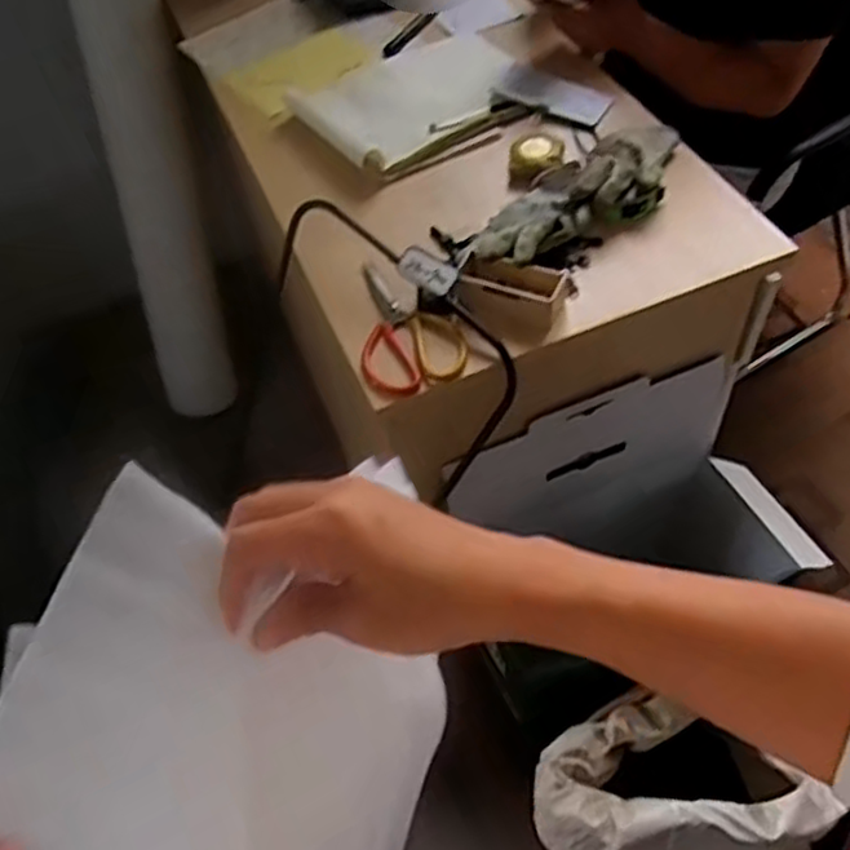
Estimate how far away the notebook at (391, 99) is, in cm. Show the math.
Endpoints: (311, 130), (511, 57)
Physical size ≈ 28.0 cm
Size in pixels = √((511 - 311)² + (130 - 57)²) = 213 px
Focal length ≈ 830 px
Depth = focal length · physical size / size in pixels = 830 · 28.0 / 213 = 109.1 cm
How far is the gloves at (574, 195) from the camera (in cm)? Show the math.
Endpoints: (479, 260), (671, 130)
Physical size ≈ 26.1 cm
Size in pixels = √((671 - 479)² + (260 - 130)²) = 232 px
Depth = focal length · physical size / size in pixels = 830 · 26.1 / 232 = 93.4 cm
